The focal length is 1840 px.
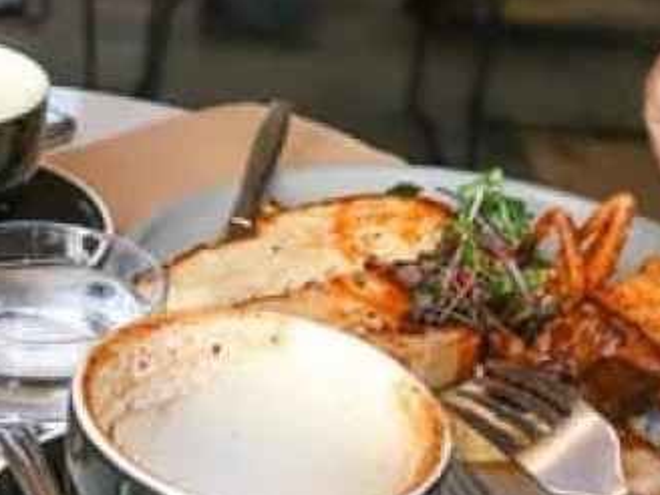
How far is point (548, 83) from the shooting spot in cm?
328

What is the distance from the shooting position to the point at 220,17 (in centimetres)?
329

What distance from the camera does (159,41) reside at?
9.51 ft

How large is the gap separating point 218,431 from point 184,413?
0.05 feet

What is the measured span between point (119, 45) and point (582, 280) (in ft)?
7.70

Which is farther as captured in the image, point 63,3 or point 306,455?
point 63,3

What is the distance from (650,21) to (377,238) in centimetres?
272

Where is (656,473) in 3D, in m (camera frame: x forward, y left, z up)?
(0.80, -0.14, -0.10)

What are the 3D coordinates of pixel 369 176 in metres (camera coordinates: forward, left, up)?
(1.06, -0.02, 0.04)

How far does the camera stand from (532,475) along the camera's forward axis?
2.51 ft

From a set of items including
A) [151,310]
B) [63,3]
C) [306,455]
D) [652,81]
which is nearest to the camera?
[306,455]

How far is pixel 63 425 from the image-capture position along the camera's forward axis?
74 cm

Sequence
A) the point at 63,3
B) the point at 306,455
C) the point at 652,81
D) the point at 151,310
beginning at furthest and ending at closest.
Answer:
the point at 63,3
the point at 652,81
the point at 151,310
the point at 306,455

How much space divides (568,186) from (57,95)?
1833 mm

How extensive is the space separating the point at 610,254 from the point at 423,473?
0.34 meters

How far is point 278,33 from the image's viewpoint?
3.32 meters

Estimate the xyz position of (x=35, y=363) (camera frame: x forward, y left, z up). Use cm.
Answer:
(78, 12, -5)

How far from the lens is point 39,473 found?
691 mm

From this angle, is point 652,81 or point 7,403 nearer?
point 7,403

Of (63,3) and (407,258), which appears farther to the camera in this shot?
(63,3)

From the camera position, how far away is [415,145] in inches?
117

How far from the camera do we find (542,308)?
0.91 metres

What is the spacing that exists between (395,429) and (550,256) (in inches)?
13.0
